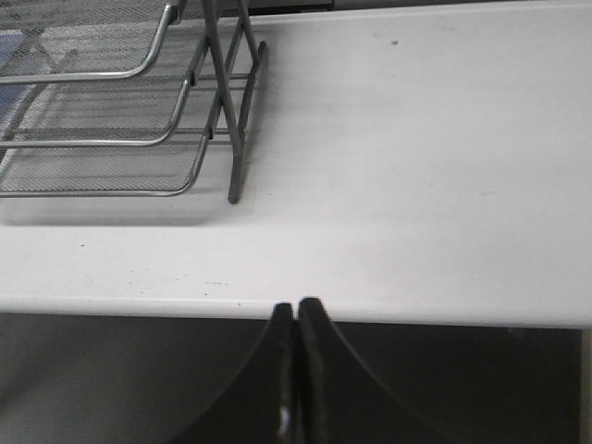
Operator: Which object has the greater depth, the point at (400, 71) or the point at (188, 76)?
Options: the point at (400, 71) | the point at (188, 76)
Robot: the point at (400, 71)
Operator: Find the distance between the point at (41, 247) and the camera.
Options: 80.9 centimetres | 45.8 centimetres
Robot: 45.8 centimetres
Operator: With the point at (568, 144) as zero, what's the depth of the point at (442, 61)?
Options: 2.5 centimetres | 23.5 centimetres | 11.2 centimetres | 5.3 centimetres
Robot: 11.2 centimetres
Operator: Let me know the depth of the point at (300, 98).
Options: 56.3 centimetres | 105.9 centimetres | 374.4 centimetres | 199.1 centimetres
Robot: 56.3 centimetres
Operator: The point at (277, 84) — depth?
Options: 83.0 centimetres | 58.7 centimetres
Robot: 58.7 centimetres
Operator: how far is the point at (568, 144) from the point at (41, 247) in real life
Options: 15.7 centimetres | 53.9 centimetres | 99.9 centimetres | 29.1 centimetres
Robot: 53.9 centimetres
